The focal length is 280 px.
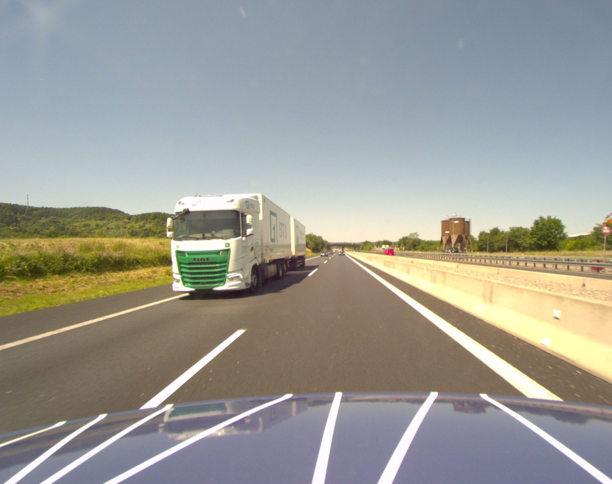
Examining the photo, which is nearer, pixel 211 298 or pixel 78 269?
pixel 211 298

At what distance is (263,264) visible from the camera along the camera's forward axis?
12.5 metres

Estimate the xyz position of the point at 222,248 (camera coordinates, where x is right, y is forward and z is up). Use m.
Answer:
(-2.66, 9.70, -0.23)

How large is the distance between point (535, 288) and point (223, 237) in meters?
9.26

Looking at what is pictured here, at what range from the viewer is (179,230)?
1019 cm

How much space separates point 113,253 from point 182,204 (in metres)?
12.8

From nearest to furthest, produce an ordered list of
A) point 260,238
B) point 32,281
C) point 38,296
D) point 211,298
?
point 211,298 < point 260,238 < point 38,296 < point 32,281

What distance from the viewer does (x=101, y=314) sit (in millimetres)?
8928

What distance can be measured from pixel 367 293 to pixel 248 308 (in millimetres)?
4290

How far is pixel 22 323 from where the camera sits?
27.2ft

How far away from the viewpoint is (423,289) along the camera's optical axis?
371 inches

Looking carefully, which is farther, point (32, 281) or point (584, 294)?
point (32, 281)

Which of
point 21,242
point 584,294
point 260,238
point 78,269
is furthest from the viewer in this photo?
point 21,242

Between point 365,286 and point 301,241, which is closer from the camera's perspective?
point 365,286

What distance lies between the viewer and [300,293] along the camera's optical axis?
11051 millimetres

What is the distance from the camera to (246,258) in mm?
10260

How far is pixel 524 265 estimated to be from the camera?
98.8 ft

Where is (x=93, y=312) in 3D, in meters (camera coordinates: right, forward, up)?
(-6.20, 9.13, -2.11)

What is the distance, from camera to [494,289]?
656cm

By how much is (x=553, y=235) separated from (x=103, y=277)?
94883 millimetres

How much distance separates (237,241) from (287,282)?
19.4 feet

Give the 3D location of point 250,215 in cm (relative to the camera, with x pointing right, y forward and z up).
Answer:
(-200, 1093, 98)

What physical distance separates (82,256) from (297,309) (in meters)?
14.9
